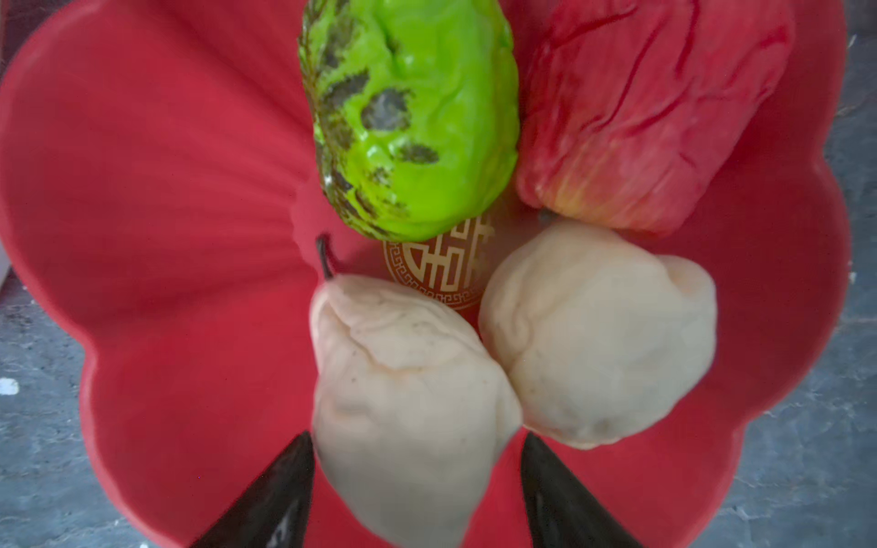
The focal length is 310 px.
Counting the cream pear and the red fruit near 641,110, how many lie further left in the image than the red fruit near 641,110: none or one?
One

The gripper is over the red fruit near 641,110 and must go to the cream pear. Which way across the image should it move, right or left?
Left

